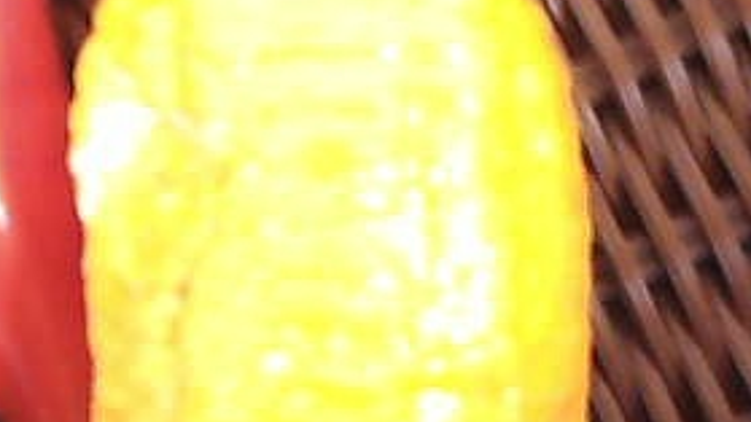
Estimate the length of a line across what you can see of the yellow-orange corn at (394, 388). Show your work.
True size ≈ 4.1 cm
Opposite edges: (98, 388), (585, 388)
Apparent size = 585 - 98 = 487 px
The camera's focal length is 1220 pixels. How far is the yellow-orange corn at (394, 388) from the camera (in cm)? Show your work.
Depth = focal length * true size / apparent size = 1220 * 4.1 / 487 = 10.3 cm
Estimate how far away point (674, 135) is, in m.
0.142
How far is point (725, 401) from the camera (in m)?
0.142
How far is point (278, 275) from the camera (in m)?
0.093
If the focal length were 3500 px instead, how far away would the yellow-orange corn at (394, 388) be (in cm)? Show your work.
Depth = focal length * true size / apparent size = 3500 * 4.1 / 487 = 29.5 cm
